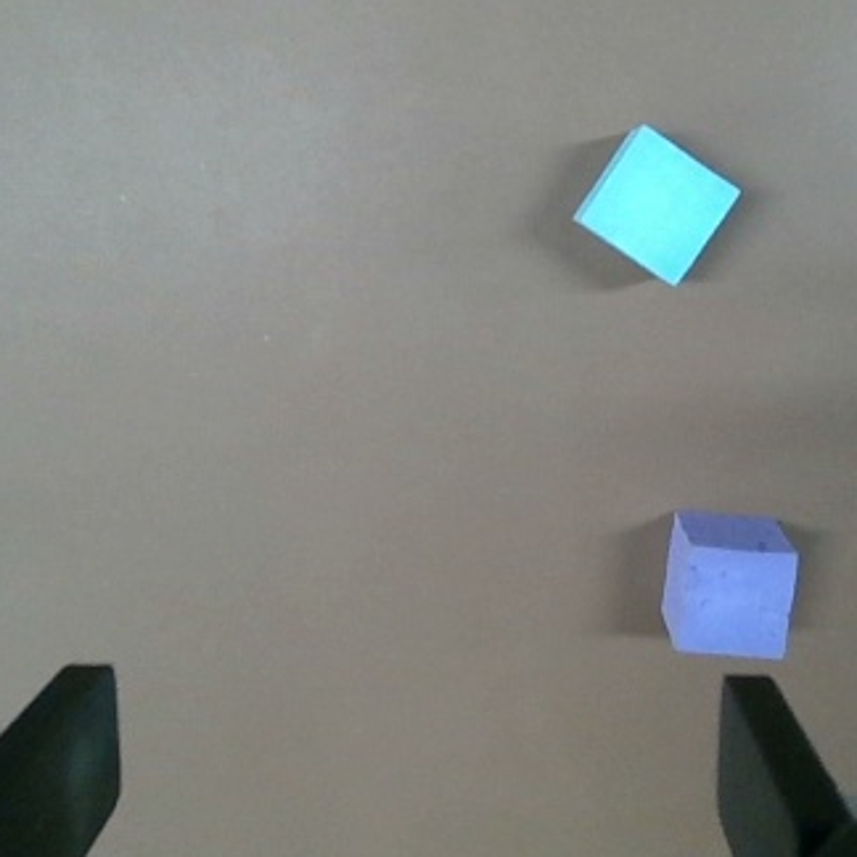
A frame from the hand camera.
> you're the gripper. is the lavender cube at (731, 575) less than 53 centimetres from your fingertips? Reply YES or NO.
YES
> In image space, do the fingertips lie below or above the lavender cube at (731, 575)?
below
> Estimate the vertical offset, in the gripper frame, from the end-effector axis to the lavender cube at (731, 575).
down by 9.7 centimetres
